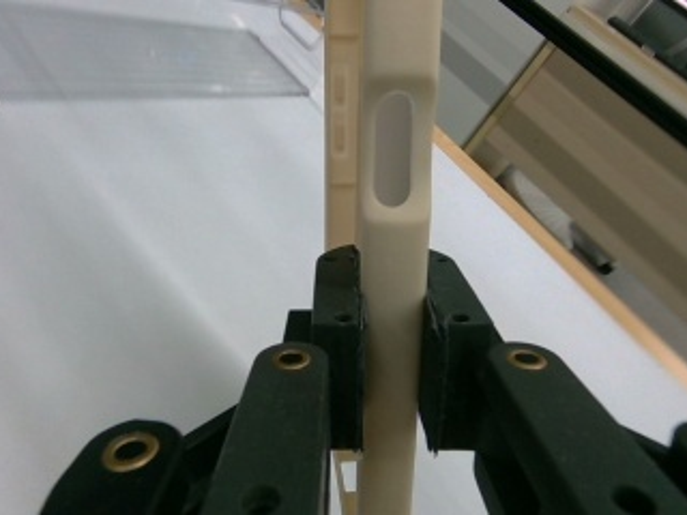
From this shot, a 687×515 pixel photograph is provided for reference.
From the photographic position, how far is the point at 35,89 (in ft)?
0.816

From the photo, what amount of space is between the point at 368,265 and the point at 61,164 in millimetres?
208

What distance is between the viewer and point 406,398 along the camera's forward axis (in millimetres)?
88

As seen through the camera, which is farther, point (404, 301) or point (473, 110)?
point (473, 110)

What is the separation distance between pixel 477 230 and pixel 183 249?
0.807 feet

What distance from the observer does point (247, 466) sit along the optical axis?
0.164ft

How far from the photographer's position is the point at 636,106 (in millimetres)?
948

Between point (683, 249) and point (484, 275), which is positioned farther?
point (683, 249)

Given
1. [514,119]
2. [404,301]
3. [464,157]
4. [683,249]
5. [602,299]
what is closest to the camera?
[404,301]

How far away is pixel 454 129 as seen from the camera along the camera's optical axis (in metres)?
1.526

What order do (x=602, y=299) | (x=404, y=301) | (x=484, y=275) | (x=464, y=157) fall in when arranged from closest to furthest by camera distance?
(x=404, y=301)
(x=484, y=275)
(x=602, y=299)
(x=464, y=157)

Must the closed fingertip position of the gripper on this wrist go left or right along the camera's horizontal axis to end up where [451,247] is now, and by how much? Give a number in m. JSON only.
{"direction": "right", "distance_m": 0.072}

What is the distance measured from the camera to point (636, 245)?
4.281ft

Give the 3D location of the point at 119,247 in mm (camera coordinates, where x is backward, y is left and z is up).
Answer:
(-210, 101, 4)

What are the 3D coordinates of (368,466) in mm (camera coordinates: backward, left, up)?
(-93, -5, -42)

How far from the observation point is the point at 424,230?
0.260ft

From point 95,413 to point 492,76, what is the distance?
148.0cm

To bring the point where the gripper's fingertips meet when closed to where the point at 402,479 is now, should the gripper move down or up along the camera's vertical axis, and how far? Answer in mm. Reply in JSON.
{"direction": "down", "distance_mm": 38}

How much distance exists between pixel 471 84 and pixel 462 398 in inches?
60.23

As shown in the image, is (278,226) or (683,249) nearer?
(278,226)

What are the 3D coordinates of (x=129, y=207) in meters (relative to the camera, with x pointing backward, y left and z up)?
(-0.229, 0.105, 0.025)

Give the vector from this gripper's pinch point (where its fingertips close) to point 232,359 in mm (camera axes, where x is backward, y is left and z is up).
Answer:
(-89, 56, -37)

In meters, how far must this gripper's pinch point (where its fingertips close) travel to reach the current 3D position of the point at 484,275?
0.249

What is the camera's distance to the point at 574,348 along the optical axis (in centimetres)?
33.6

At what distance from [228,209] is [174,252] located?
0.157 feet

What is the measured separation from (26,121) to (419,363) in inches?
9.67

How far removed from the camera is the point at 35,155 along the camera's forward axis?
22.2cm
